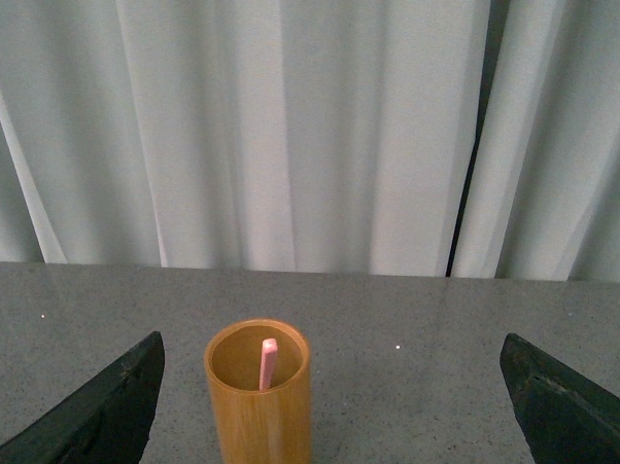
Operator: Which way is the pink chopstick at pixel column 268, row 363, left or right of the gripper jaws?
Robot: Left.
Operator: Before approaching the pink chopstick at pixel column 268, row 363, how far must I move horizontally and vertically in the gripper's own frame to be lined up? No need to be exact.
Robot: Left: 2 cm, then down: 10 cm.
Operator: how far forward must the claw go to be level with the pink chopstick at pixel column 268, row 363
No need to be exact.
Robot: Approximately 9 cm.
